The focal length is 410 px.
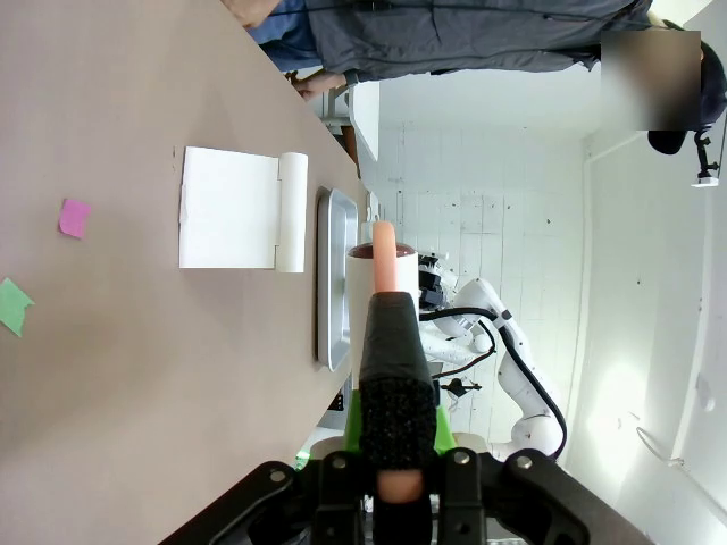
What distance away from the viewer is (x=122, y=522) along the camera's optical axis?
0.732 feet

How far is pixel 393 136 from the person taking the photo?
3790 mm

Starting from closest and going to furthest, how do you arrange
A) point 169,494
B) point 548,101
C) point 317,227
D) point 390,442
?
point 390,442 → point 169,494 → point 317,227 → point 548,101

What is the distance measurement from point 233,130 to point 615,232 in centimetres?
340.9

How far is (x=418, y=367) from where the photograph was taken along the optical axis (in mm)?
112

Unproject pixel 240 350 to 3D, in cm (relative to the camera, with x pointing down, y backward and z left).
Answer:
(8.0, -44.6, 13.8)

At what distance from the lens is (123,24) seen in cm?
20.8

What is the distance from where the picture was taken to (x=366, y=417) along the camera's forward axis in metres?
0.105

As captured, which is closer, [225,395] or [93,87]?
[93,87]

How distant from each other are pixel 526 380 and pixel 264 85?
90.6 cm

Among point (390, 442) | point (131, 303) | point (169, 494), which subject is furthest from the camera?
point (169, 494)

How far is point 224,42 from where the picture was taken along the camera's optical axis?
35.2 centimetres

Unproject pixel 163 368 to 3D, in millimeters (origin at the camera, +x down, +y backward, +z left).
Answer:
(72, -298, 160)

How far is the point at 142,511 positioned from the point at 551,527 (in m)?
0.300

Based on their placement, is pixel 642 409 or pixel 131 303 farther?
pixel 642 409

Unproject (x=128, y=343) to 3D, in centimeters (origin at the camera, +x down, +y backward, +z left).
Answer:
(4.5, -25.5, 16.4)

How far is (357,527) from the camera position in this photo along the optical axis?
0.263 ft

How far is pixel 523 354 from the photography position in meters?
1.002

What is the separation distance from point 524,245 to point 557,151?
3.254ft

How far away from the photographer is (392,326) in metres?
0.136

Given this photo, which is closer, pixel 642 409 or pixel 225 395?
pixel 225 395

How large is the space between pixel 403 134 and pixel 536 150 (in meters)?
1.293

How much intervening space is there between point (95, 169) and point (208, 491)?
31.4cm
